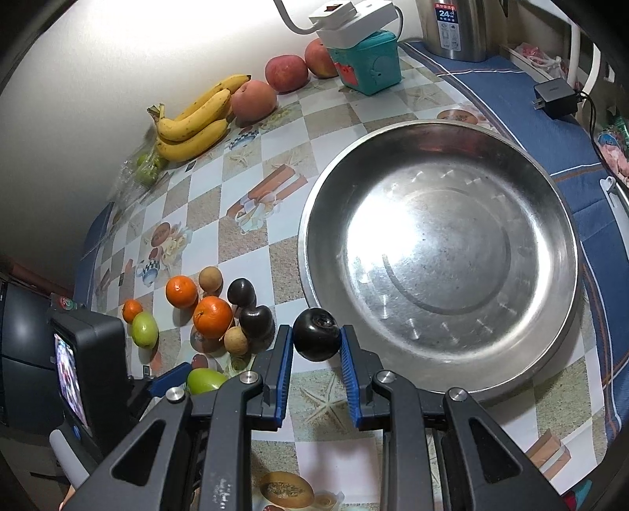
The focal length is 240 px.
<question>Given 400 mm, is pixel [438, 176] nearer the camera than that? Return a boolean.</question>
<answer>true</answer>
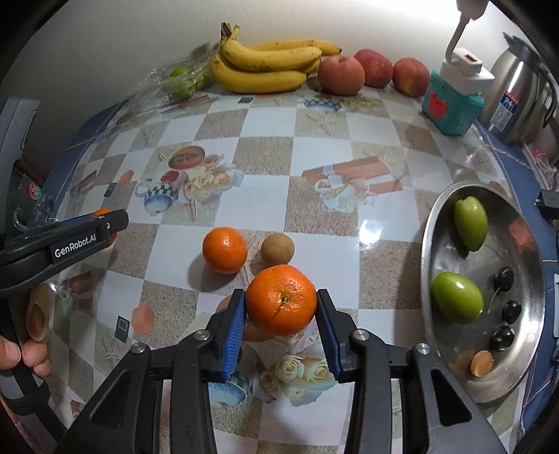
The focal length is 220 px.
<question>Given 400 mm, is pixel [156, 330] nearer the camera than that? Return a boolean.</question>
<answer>true</answer>
